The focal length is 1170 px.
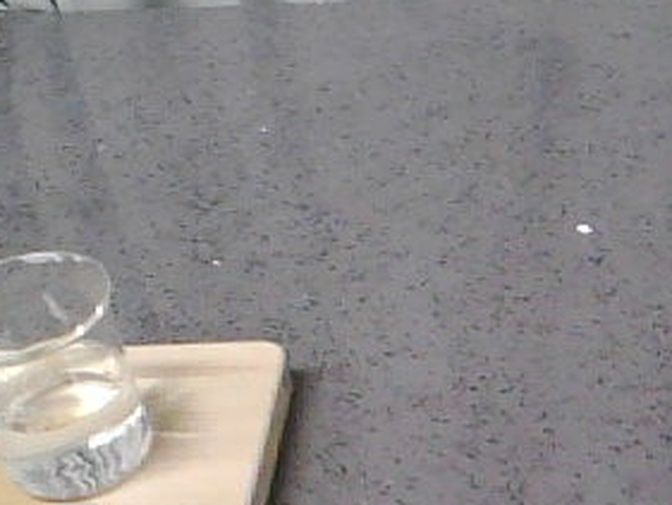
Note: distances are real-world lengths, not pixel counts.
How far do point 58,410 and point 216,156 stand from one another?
0.23 m

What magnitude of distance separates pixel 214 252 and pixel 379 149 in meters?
0.10

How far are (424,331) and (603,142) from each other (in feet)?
0.50

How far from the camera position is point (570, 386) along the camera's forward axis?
402 millimetres

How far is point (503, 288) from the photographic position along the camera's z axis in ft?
1.49

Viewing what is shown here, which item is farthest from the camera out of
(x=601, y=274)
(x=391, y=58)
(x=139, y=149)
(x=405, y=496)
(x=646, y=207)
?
(x=391, y=58)

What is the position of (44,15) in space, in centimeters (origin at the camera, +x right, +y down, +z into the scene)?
(-16.6, -13.7, 71.7)

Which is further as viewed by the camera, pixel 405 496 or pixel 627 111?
pixel 627 111

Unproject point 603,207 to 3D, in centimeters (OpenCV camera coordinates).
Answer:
(11.3, -2.0, 48.8)

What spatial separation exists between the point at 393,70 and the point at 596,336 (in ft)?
0.78

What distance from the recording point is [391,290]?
1.512ft

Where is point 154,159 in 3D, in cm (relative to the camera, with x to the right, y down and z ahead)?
(-8.3, -4.3, 56.8)

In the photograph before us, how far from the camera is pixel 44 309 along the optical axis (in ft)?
1.15

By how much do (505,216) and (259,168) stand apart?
122mm

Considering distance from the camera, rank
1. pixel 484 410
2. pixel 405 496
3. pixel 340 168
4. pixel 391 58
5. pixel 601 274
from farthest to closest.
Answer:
pixel 391 58 → pixel 340 168 → pixel 601 274 → pixel 484 410 → pixel 405 496

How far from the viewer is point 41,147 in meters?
0.59

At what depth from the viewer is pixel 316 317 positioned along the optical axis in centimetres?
45.3

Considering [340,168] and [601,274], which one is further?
[340,168]

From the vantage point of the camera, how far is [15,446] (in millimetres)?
355

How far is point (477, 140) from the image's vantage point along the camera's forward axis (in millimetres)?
547

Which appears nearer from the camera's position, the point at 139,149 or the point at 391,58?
the point at 139,149

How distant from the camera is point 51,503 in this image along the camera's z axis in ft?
1.21

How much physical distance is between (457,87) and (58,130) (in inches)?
7.71
